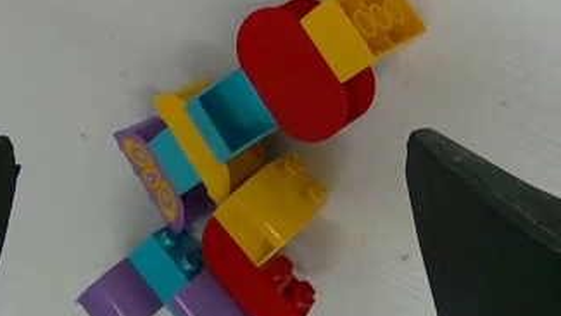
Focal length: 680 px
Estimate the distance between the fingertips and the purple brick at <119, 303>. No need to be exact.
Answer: 9 inches
